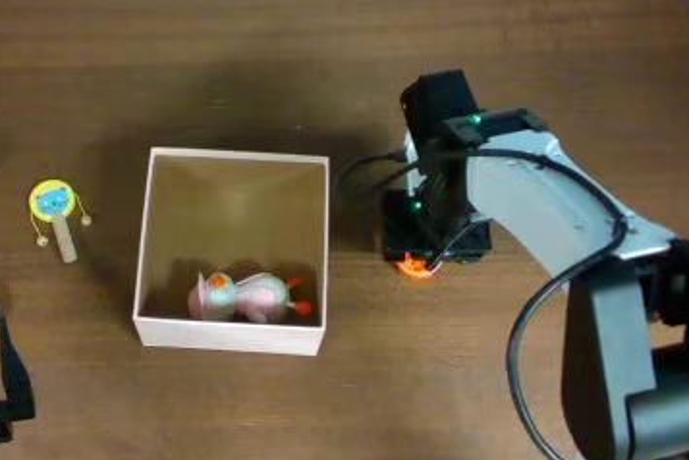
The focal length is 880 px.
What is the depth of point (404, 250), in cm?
84.0
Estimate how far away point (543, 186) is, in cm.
59.6
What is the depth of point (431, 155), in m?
0.70
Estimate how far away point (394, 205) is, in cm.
85.7
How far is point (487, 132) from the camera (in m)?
0.67
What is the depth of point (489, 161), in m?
0.65
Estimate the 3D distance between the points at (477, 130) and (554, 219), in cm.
13.2
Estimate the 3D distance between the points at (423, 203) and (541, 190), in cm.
21.5
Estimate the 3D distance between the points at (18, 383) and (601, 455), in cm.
44.2
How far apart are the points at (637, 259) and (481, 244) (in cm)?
33.7
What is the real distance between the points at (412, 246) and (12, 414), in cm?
39.7
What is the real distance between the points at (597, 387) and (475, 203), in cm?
21.8
